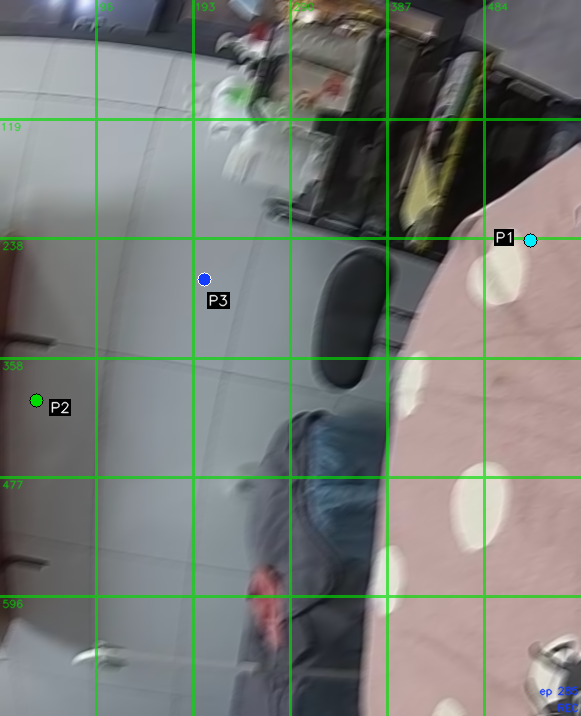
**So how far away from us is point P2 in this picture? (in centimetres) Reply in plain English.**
In camera coordinates, point P2 has a depth of 156.0 cm.

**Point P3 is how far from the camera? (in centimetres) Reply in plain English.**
The distance between the lens and point P3 is 148.3 cm.

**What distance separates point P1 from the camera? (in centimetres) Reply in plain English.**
The camera is separated from point P1 by 44.5 cm.

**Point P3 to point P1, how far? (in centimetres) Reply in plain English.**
The actual distance between point P3 and point P1 is close to 110.9 cm.

